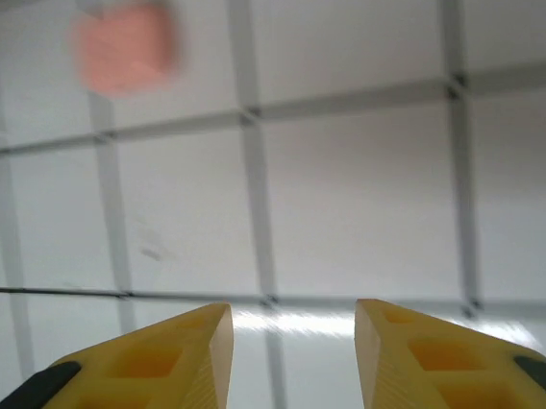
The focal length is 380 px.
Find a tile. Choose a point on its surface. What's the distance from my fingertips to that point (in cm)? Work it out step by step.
Where the fingertips would meet: pixel (292, 322), depth ≈ 9.3 cm
Tile: pixel (359, 185), depth ≈ 18.2 cm
Forward = object depth - fingertip depth = 18.2 - 9.3 = 8.9 cm
Right of the fingertips ≈ 3.4 cm
Down from the fingertips ≈ -3.3 cm
Total distance = sqrt(forward^2 + right^2 + down^2) = sqrt(8.9^2 + 3.4^2 + (-3.3)^2) = 10.1 cm
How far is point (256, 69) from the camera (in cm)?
19.5
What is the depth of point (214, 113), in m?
0.20
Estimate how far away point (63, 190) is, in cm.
24.8
